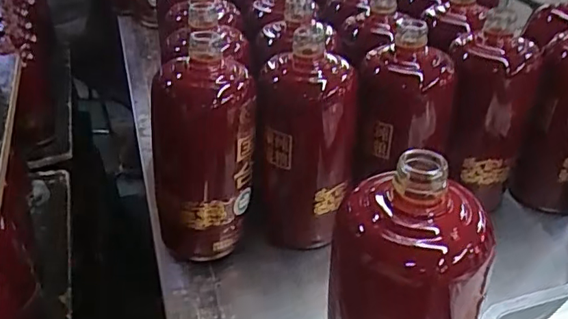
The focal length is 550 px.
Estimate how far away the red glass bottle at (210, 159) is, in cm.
45.9
